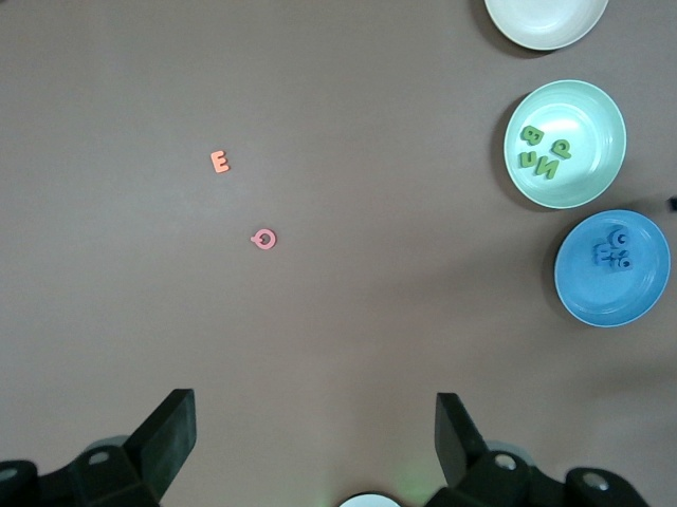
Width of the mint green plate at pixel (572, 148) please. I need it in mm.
About 193mm, judging by the image.
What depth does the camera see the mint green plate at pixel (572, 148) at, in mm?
I'd say 662mm.
